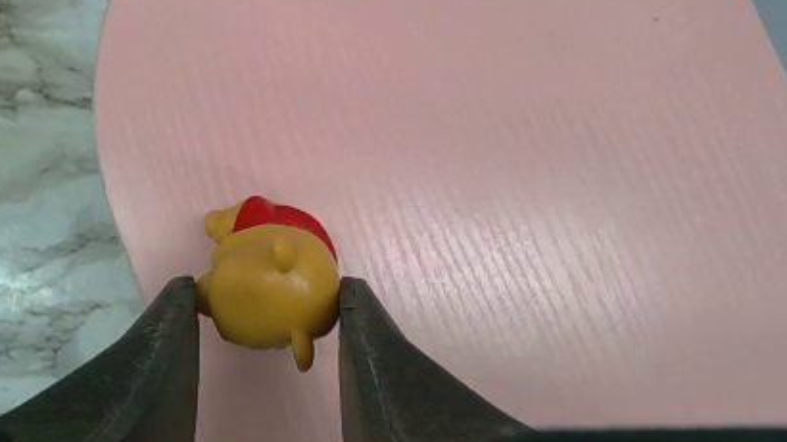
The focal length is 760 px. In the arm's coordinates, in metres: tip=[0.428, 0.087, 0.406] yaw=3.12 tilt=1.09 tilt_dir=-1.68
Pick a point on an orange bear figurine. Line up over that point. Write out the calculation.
Orange bear figurine: at (269, 291)
Where the gripper would land: (272, 294)
Gap right in the image ≈ -0.002 m
Gap up in the image ≈ -0.001 m
Image right, in the arm's axes = (cos(yaw), sin(yaw)) = (cos(3.12), sin(3.12)) = (-1.000, 0.022)
Image up, in the arm's axes = (-sin(yaw), cos(yaw)) = (-0.022, -1.000)
Move = gap right × image right + gap up × image up = -0.002 × (-1.000, 0.022) + (-0.001) × (-0.022, -1.000) = (0.002, 0.001) m
Target = tip + move = (0.428, 0.087) + (0.002, 0.001) = (0.430, 0.088) m
Distance to move = √(0.002² + 0.001²) = 0.002 m
Lined up before the move (within 0.02 m)? 0.002 < 0.02, so yes
